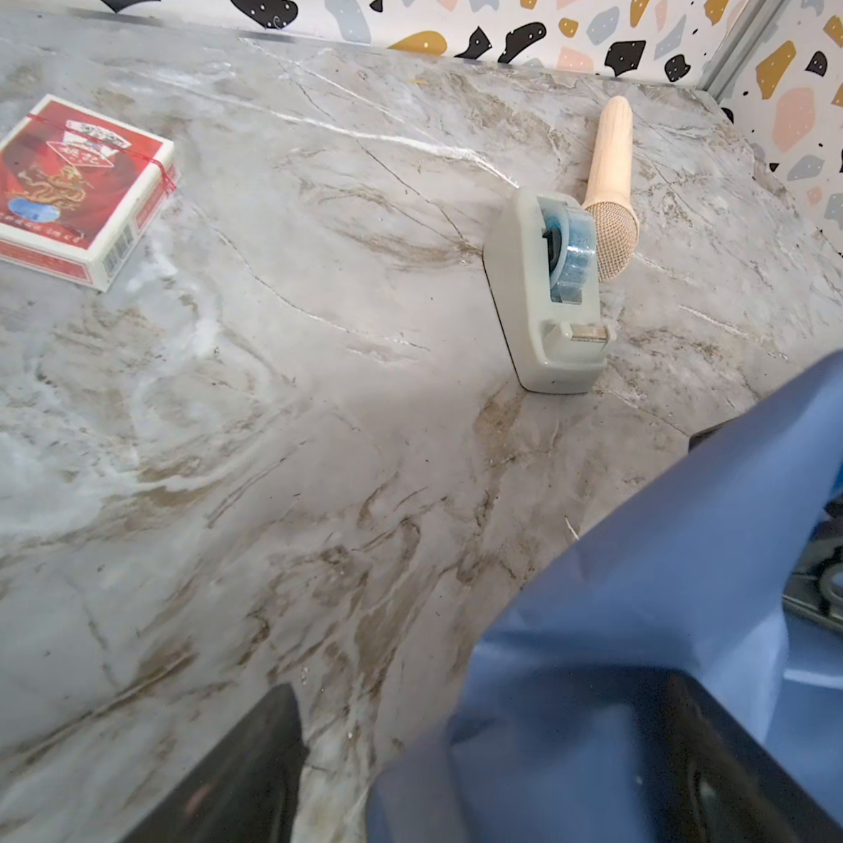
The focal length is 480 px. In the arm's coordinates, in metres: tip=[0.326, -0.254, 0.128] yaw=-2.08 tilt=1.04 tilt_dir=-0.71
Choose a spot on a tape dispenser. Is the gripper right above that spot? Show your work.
Tape dispenser: at (550, 300)
Spot straight below the gripper: (383, 735)
Gap right in the picture ≈ 0.071 m
Gap up in the picture ≈ 0.208 m
Picture right, in the arm's axes = (cos(yaw), sin(yaw)) = (cos(-2.08), sin(-2.08)) = (-0.487, -0.873)
Picture up, in the arm's axes = (-sin(yaw), cos(yaw)) = (0.873, -0.487)
Move = gap right · picture right + gap up · picture up = 0.071 · (-0.487, -0.873) + 0.208 · (0.873, -0.487) = (0.147, -0.163) m
Goal = tip + move = (0.326, -0.254) + (0.147, -0.163) = (0.473, -0.417) m
Distance to move = √(0.147² + (-0.163)²) = 0.219 m
Lined up (within 0.02 m)? 0.219 ≥ 0.02, so no
